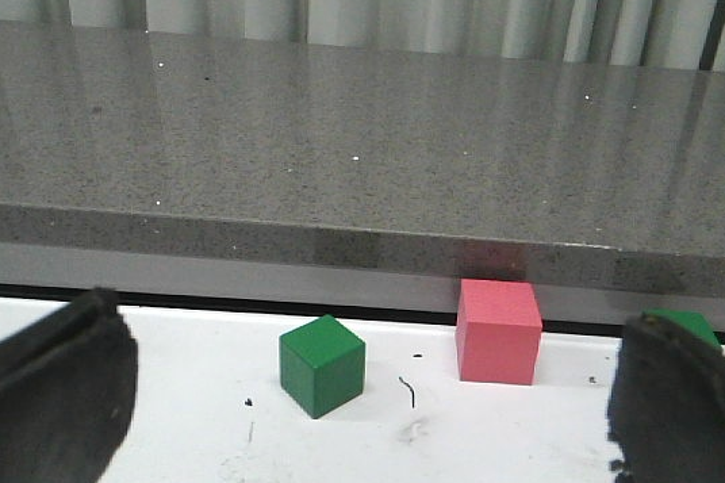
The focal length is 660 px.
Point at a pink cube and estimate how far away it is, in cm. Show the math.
Location: (498, 334)
Endpoints: (495, 382), (502, 282)
Apparent size = sqrt((502 - 495)**2 + (382 - 282)**2) = 100 px
Real size ~ 8.1 cm
Depth = focal length * real size / apparent size = 660 * 8.1 / 100 = 53.5 cm
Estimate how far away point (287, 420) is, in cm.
49.6
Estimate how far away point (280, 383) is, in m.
0.526
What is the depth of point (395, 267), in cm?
58.5
